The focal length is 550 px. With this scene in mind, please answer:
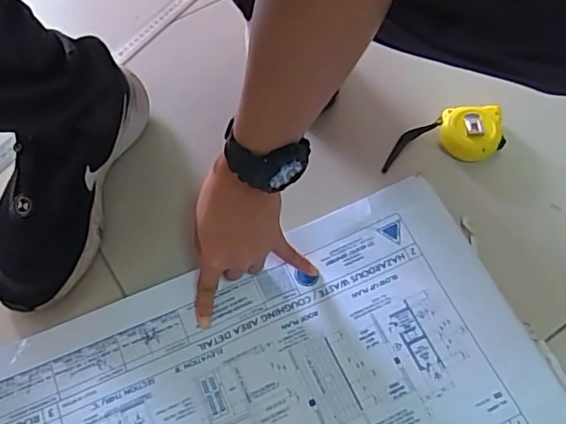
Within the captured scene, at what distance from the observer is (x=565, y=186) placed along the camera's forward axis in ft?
2.10

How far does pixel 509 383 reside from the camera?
1.743ft

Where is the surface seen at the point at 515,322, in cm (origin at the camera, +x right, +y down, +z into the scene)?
(23.8, 11.3, 56.3)

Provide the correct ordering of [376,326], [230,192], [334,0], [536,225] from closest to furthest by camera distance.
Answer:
1. [334,0]
2. [230,192]
3. [376,326]
4. [536,225]

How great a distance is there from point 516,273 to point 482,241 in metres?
0.05

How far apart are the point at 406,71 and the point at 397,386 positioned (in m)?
0.41

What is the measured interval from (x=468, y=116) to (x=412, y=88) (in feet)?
0.34

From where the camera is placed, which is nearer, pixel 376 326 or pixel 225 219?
pixel 225 219

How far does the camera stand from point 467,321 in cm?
56.2

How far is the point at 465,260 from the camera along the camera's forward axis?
0.59 metres

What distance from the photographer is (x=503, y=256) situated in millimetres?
597

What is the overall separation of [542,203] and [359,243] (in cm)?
21.9

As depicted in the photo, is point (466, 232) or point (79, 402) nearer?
point (79, 402)

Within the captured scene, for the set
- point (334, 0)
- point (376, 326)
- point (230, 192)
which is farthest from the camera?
point (376, 326)

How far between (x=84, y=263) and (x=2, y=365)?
0.405 feet

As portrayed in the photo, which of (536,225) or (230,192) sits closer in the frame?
(230,192)

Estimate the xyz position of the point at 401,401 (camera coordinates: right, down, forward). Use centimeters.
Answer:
(11.3, 18.1, 52.4)

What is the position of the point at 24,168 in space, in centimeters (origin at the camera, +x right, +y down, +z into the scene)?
(-25.3, -4.2, 53.7)

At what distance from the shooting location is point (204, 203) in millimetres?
507

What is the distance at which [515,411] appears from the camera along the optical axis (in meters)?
0.52

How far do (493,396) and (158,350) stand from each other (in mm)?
330

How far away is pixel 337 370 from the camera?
541mm

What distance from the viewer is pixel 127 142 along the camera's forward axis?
2.158 feet
